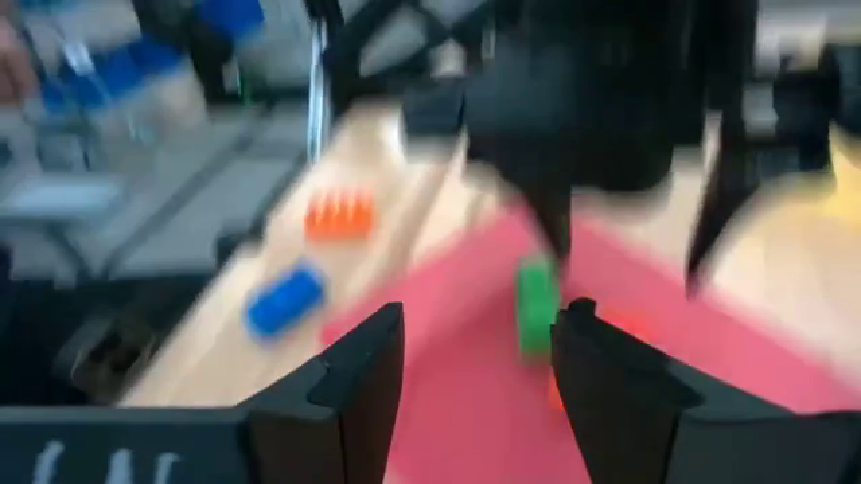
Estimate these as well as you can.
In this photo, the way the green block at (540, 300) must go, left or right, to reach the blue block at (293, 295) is left.
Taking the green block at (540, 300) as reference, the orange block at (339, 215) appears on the left side in the photo.
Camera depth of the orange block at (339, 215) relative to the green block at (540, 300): farther.
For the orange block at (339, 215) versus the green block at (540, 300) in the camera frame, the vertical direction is up.
